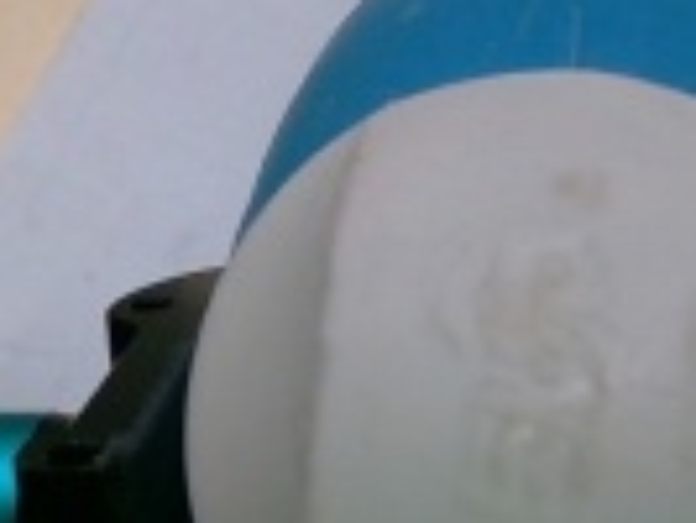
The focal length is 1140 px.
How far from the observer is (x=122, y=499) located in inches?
3.12

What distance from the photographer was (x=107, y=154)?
46.6cm

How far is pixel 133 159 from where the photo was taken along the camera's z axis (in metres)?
0.463

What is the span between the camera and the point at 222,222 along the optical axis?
44.8cm
